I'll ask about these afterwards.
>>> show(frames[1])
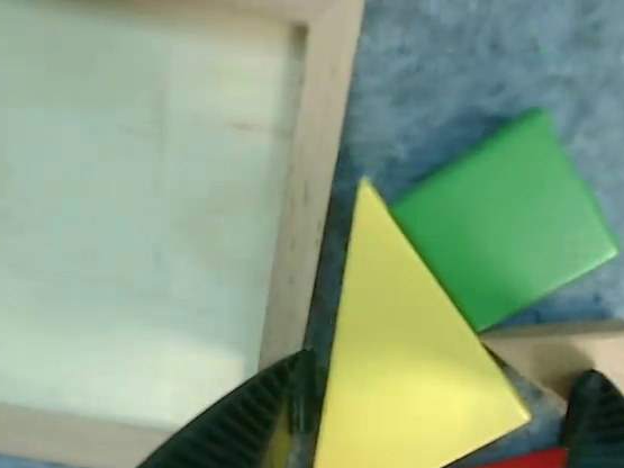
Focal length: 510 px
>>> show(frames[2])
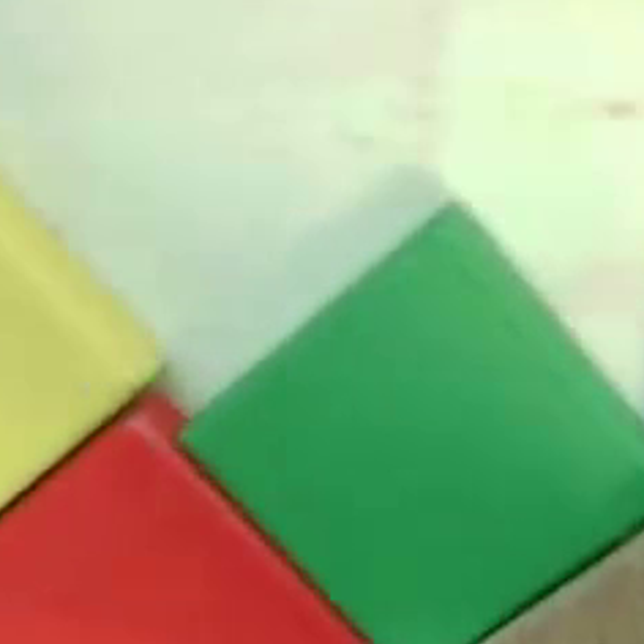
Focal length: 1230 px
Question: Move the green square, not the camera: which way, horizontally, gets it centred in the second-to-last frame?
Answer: left

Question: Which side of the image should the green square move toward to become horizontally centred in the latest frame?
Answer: left

